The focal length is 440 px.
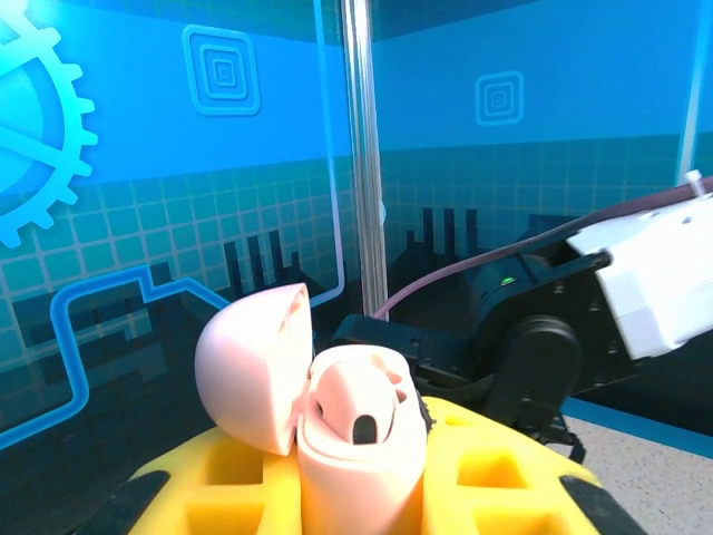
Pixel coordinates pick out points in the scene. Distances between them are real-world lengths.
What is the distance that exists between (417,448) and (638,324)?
6.50 inches

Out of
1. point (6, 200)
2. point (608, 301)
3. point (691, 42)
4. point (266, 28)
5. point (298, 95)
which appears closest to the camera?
point (608, 301)

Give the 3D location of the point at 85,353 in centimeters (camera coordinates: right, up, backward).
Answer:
(-32.3, -10.3, -51.1)

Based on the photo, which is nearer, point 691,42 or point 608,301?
point 608,301

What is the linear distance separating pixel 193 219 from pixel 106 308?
160mm

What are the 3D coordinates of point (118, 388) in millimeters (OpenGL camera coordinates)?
(-301, -154, -545)

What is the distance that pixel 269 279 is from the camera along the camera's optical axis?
71.6 cm

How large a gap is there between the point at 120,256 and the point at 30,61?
22.3 centimetres

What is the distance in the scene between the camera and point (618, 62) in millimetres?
557

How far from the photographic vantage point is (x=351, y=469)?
0.063 metres

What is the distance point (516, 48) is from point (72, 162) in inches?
23.90

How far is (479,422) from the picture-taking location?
3.18 inches

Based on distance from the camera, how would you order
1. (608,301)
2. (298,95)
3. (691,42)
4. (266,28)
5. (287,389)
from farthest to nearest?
(298,95)
(266,28)
(691,42)
(608,301)
(287,389)

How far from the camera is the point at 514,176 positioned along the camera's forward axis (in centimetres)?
68.5

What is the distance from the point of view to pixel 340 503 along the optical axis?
6.5 centimetres

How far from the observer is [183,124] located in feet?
1.886

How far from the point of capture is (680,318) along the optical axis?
18.7cm

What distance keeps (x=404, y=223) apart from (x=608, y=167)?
0.358 metres

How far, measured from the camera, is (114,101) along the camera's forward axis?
507 mm

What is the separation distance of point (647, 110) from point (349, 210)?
49.6cm

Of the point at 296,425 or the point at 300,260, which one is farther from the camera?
the point at 300,260

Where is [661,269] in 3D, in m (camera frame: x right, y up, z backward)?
(0.130, -0.001, -0.183)

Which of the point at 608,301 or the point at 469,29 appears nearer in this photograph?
the point at 608,301
